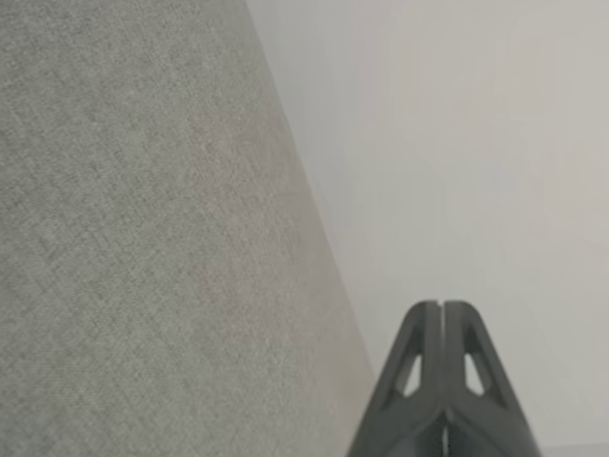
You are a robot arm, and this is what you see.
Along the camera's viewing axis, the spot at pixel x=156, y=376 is 9.0 in out.
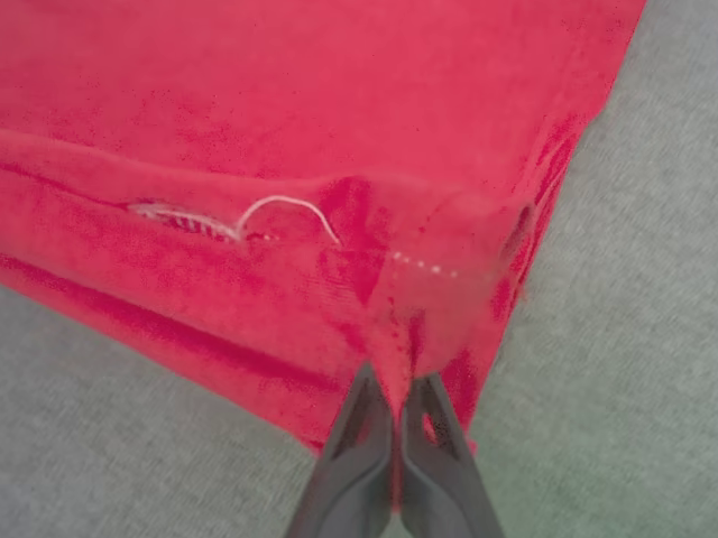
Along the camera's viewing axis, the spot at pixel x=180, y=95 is 7.1 in out.
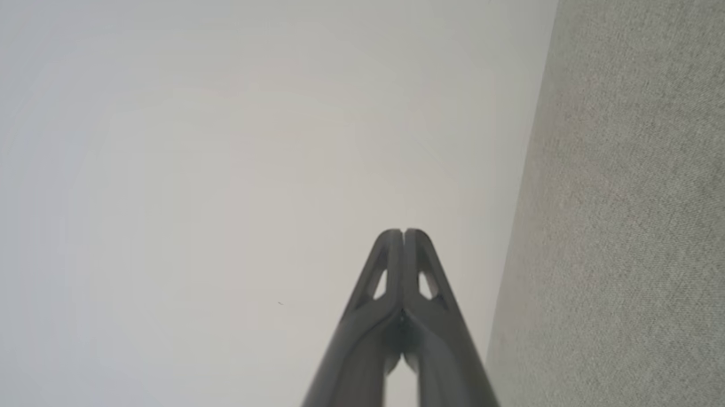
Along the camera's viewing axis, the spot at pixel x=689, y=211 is 6.5 in out.
